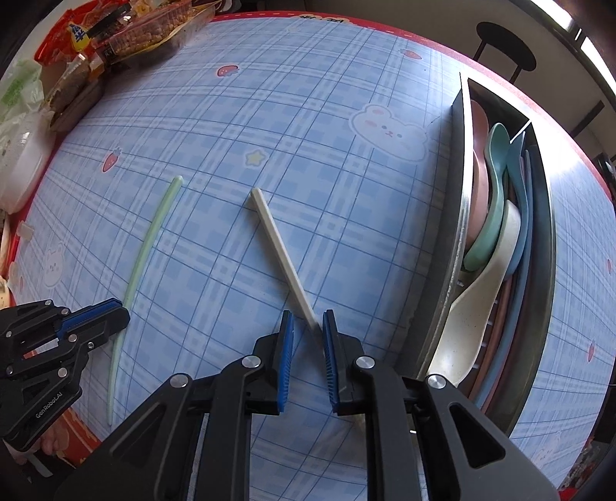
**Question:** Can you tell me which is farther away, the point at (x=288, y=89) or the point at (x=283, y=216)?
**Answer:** The point at (x=288, y=89)

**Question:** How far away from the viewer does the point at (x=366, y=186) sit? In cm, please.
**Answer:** 15.2 cm

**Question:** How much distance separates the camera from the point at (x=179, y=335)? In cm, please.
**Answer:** 13.3 cm

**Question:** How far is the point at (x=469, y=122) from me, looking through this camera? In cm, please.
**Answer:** 11.8 cm

